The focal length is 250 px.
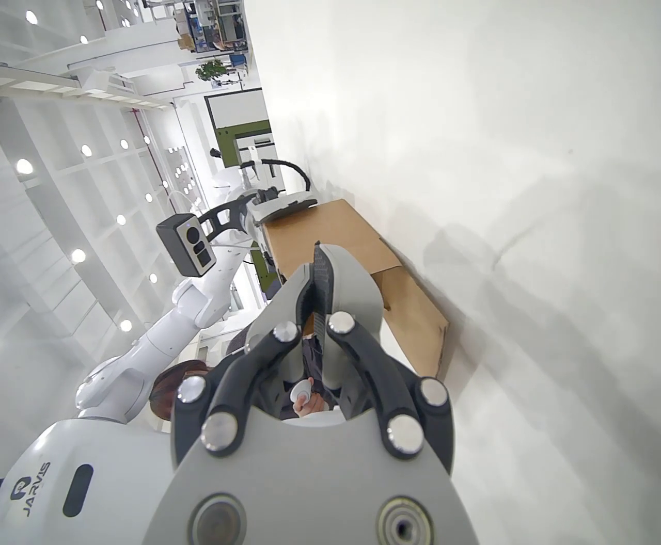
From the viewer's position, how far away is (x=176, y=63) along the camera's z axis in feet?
13.689

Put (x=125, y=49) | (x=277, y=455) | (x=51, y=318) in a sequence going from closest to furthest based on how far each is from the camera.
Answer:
(x=277, y=455) < (x=51, y=318) < (x=125, y=49)

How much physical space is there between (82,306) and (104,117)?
4082mm

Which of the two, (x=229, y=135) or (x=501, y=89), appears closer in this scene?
(x=501, y=89)

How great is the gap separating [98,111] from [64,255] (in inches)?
128.06

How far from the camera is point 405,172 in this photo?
0.125 m

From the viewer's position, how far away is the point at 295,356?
8.4cm

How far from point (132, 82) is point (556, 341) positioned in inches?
306.49

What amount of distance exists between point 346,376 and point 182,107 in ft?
25.329

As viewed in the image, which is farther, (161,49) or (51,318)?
(161,49)

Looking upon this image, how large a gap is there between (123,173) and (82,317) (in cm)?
326.8

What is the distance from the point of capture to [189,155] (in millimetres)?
6399

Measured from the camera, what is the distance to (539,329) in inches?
2.88

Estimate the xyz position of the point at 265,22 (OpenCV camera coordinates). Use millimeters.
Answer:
(-76, -343, 331)

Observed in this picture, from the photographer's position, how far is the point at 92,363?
12.799 ft

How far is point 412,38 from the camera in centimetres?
9.0

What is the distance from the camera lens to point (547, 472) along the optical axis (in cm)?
8.0

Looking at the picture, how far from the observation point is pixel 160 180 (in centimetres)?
657.8

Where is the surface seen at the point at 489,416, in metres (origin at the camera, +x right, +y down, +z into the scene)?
(0.081, 0.073, 0.108)

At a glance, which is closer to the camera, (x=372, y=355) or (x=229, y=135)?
(x=372, y=355)

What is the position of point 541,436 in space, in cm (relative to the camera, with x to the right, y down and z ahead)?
(8.2, 6.4, 8.1)

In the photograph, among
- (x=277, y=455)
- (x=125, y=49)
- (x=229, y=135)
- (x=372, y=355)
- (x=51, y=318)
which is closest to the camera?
(x=277, y=455)

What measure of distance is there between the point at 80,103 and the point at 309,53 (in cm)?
699.1
